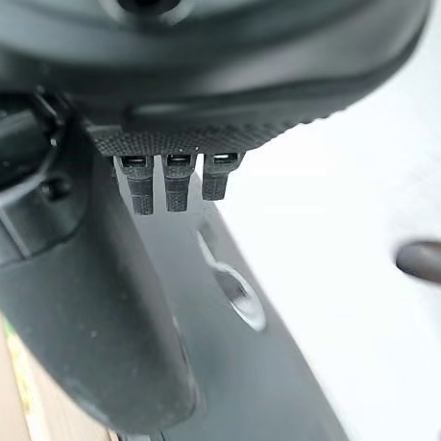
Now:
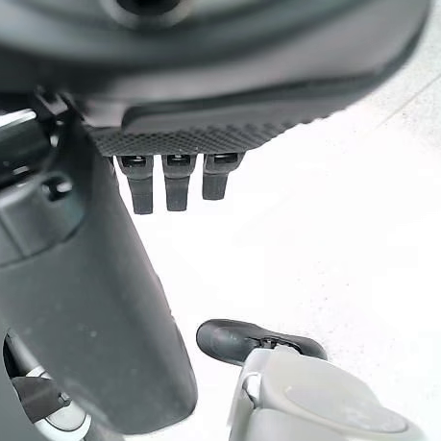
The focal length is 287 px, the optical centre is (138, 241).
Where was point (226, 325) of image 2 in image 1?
[436, 244]
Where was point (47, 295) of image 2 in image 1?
on the gripper
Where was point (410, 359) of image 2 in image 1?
out of view
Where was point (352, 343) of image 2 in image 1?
out of view
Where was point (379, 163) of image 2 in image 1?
out of view
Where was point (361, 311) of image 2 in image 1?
out of view
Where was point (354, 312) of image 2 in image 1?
out of view
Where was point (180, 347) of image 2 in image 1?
on the gripper
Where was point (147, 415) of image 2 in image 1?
on the gripper
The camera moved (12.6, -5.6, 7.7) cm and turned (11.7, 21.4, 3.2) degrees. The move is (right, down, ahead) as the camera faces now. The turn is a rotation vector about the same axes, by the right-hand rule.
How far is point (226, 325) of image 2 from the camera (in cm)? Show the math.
In image 1: (436, 244)
Lens distortion: too large to triangulate
Estimated depth ~ 49.3 cm
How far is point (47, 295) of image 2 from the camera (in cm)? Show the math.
In image 1: it moves with the camera, so can't triangulate
Estimated depth ~ 6.2 cm
